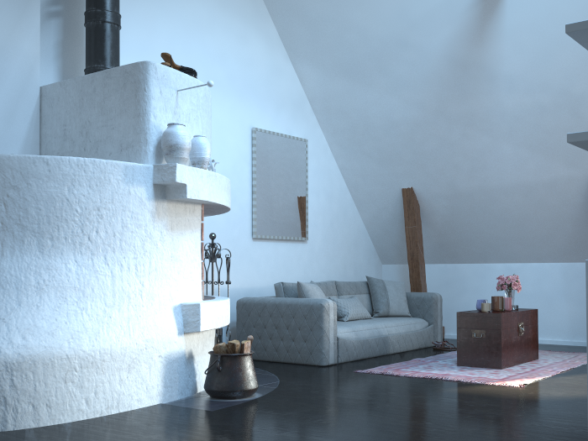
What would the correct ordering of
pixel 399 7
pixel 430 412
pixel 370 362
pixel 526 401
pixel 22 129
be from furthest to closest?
pixel 399 7 > pixel 370 362 > pixel 22 129 > pixel 526 401 > pixel 430 412

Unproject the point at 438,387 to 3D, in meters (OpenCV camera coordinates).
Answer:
(1.08, 1.24, 5.48)

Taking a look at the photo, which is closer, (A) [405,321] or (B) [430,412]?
(B) [430,412]

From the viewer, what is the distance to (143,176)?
16.3ft

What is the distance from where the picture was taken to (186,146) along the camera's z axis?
5.05m

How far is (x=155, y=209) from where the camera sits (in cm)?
505

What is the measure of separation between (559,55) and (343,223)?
335cm

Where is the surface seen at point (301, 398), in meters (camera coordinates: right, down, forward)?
(0.05, 1.22, 5.05)

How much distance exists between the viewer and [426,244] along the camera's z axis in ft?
31.0

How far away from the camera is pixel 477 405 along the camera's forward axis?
4.76 meters

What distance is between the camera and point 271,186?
8.22 metres

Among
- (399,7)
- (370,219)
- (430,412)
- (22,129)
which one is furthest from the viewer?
(370,219)

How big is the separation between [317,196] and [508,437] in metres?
5.36

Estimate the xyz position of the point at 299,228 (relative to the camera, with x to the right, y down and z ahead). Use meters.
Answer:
(0.06, 0.09, 8.59)

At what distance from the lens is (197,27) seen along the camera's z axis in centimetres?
747

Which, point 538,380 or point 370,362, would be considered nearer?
point 538,380

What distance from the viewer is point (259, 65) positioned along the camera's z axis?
8.19m

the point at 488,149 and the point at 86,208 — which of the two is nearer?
the point at 86,208

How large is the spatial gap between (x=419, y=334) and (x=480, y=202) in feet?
5.66

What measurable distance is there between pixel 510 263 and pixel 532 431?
205 inches

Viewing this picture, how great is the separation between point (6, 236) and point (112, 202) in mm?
683

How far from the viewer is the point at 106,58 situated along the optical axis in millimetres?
5941

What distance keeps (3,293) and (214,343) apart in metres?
1.93
